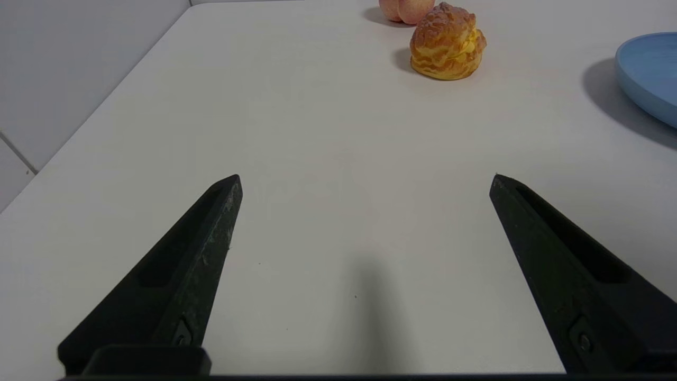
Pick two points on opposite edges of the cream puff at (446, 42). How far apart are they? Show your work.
True size ≈ 7.1 cm
Endpoints: (414, 32), (482, 55)
Size in the image = √((482 − 414)² + (55 − 32)²) = 72 px
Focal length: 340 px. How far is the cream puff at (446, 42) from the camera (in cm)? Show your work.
Distance = focal length × true size ÷ size in the image = 340 × 7.1 ÷ 72 = 33.5 cm
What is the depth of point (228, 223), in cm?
11.1
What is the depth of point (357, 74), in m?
0.367
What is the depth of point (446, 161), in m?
0.265
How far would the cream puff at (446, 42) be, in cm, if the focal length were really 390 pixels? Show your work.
Distance = focal length × true size ÷ size in the image = 390 × 7.1 ÷ 72 = 38.5 cm
